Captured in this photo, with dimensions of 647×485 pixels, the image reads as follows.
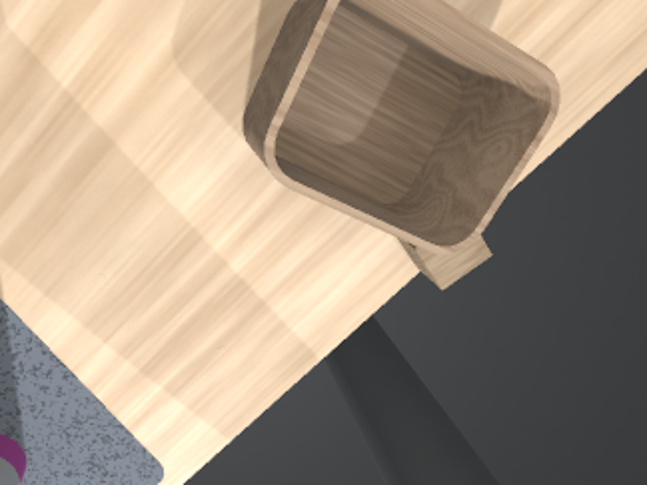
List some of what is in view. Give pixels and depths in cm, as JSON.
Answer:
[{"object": "bin", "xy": [398, 108], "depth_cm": 24.2}]

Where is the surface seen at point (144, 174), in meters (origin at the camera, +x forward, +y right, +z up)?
(0.223, -0.082, 0.031)

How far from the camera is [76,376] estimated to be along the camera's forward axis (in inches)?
9.67

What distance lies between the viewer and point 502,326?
1.514 metres

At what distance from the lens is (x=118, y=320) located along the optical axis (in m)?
0.242

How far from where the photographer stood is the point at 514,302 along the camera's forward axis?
1494 mm

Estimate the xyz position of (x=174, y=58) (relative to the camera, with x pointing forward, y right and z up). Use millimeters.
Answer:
(211, -64, 77)

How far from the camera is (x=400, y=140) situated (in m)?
0.248

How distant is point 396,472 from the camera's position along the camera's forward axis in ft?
1.510

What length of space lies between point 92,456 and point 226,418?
3.15 inches

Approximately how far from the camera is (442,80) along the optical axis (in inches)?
9.58

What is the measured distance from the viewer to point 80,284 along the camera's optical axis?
231 millimetres
